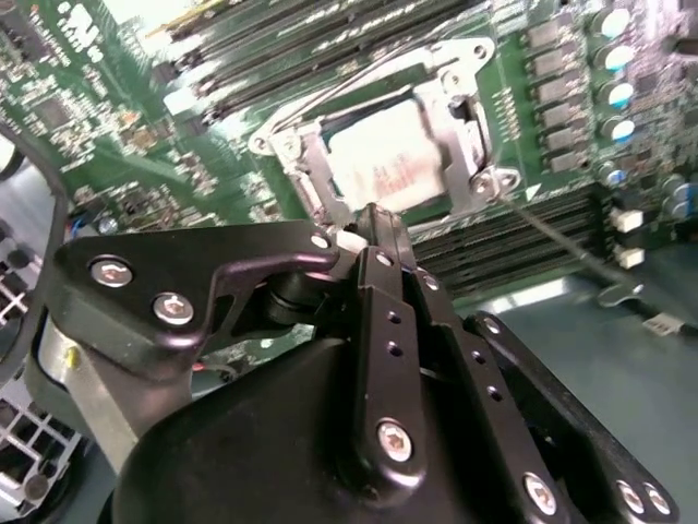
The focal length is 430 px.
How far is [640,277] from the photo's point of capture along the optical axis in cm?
20.2

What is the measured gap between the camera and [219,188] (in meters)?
0.196

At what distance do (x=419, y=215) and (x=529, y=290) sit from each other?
7.5 centimetres

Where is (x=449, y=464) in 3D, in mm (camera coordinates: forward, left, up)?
(74, -18, -35)

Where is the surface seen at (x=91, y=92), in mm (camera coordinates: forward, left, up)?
(174, 104, 68)

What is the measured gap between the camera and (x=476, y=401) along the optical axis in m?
0.082

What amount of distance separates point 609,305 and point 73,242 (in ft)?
0.693

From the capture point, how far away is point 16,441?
0.205 m

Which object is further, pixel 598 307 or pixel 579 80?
pixel 598 307

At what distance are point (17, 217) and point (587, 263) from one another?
0.959 ft

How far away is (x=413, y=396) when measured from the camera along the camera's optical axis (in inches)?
2.96

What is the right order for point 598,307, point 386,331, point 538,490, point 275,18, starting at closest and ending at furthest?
point 538,490 < point 386,331 < point 275,18 < point 598,307

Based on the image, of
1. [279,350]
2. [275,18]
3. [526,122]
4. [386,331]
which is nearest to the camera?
[386,331]

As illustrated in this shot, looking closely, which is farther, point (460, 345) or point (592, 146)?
point (592, 146)

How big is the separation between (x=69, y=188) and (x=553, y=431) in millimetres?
214

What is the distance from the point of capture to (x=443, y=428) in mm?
81

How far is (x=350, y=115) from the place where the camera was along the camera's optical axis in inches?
6.86

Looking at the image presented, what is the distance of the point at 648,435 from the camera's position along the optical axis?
15.0cm

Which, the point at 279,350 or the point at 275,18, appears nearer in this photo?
the point at 275,18

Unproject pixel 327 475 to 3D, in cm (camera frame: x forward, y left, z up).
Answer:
(6.3, 0.3, -3.2)

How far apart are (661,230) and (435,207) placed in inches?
4.38

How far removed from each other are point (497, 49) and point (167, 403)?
16.3 cm

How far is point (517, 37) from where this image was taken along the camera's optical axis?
0.525 ft
